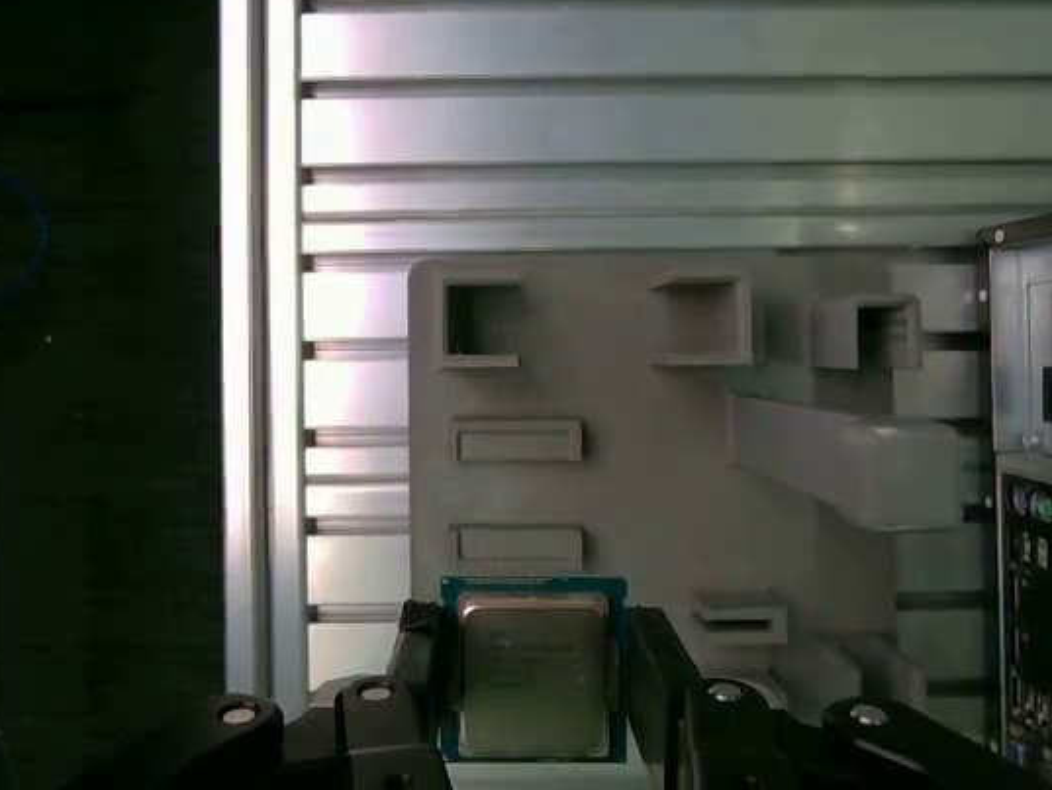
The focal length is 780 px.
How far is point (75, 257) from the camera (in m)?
1.200
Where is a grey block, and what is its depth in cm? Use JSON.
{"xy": [892, 475], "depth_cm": 20.7}
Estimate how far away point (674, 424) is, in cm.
34.6
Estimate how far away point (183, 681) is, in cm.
118.4
